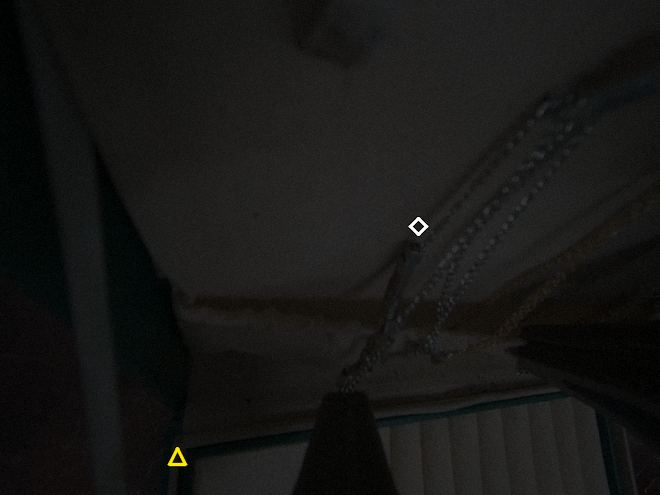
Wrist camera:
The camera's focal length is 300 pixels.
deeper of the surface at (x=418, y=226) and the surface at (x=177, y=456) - The surface at (x=177, y=456).
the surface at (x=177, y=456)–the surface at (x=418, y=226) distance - 10.7 cm.
